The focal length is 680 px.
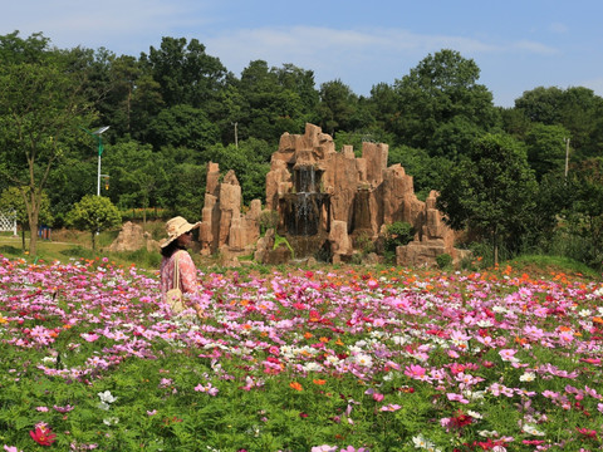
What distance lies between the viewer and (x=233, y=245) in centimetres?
3019

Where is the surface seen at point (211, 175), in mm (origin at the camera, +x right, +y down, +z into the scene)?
(-4482, -2539, 34000)

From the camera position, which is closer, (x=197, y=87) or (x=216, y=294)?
(x=216, y=294)

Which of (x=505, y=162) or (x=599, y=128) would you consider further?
(x=599, y=128)

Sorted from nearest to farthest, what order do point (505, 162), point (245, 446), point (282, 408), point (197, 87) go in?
point (245, 446) → point (282, 408) → point (505, 162) → point (197, 87)

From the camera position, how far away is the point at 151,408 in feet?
13.9

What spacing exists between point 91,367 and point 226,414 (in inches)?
51.6

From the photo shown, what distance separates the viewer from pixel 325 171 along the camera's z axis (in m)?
33.1

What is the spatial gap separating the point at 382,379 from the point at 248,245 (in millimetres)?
25949

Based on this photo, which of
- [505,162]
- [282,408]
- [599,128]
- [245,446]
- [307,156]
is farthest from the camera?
[599,128]

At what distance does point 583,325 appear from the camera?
6.17 m

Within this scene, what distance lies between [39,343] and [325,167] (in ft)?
92.8

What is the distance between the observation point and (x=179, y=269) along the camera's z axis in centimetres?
719

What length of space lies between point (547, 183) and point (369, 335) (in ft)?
70.0

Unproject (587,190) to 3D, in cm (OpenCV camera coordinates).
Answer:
(1067, -134, 2545)

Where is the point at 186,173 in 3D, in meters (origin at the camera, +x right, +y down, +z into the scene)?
(-7.83, -3.55, 46.41)

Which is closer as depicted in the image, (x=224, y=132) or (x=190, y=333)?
(x=190, y=333)

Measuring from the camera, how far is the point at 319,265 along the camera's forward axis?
2167 cm

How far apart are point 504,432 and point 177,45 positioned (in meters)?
74.5

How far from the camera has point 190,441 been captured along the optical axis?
3754mm

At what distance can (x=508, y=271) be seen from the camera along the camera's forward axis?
10.5 metres

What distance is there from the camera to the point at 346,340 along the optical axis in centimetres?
581

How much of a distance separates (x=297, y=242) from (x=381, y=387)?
2513 centimetres
